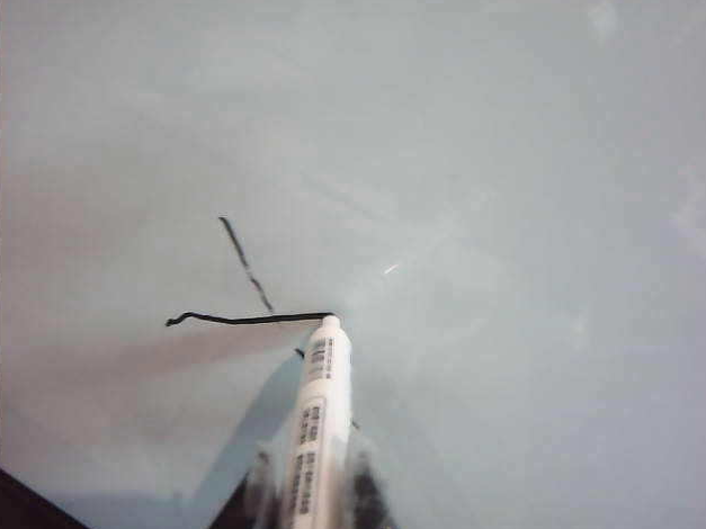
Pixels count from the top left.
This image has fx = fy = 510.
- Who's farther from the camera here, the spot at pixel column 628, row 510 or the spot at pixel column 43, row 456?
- the spot at pixel column 43, row 456
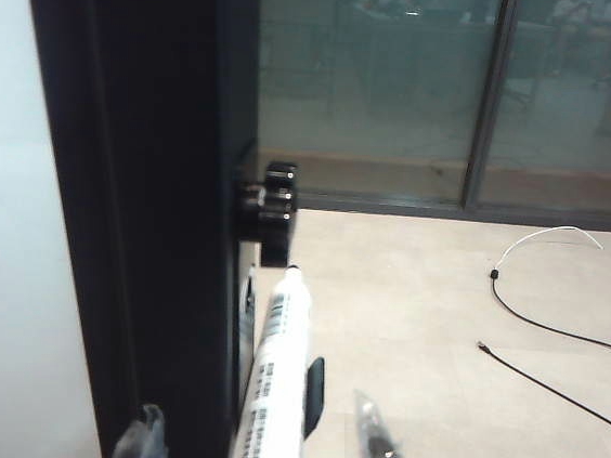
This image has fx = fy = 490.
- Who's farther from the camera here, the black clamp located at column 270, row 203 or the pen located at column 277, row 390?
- the pen
